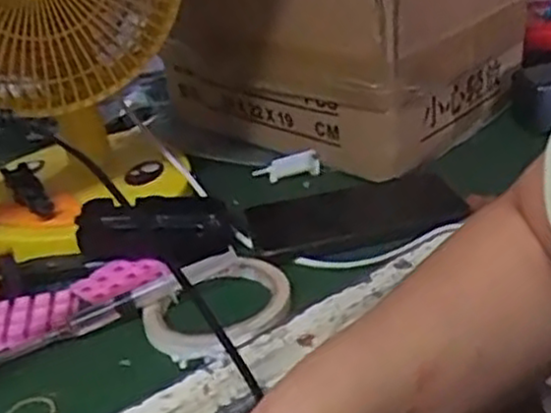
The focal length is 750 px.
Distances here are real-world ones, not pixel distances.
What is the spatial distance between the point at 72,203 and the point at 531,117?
0.450 metres

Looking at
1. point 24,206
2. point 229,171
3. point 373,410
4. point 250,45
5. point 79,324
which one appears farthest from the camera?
point 250,45

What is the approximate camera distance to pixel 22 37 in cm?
53.1

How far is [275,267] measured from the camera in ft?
1.753

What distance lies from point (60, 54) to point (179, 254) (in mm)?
175

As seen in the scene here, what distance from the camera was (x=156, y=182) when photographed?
0.636 meters

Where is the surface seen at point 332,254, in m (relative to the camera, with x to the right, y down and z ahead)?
(0.041, 0.035, 0.550)

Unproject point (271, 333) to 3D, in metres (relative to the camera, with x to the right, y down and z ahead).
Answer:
(-0.003, 0.078, 0.464)

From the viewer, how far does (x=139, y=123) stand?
0.787m

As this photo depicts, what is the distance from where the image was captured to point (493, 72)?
2.288 feet

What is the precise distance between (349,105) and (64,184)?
25.0cm

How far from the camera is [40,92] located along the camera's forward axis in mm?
561

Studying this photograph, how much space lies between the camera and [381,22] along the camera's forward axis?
561mm

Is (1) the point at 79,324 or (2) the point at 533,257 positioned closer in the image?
(2) the point at 533,257

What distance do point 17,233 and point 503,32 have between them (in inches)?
17.99

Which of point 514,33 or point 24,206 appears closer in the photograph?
point 24,206

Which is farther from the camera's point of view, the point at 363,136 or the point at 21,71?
the point at 363,136

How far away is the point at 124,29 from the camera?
1.979ft

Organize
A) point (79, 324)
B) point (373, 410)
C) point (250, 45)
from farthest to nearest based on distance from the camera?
point (250, 45) → point (79, 324) → point (373, 410)

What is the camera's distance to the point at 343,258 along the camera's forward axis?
54.4cm

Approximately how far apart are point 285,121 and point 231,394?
12.53 inches

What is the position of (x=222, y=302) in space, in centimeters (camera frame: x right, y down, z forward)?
(-3.6, 6.6, 52.6)

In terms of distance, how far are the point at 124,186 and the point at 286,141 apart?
156 millimetres
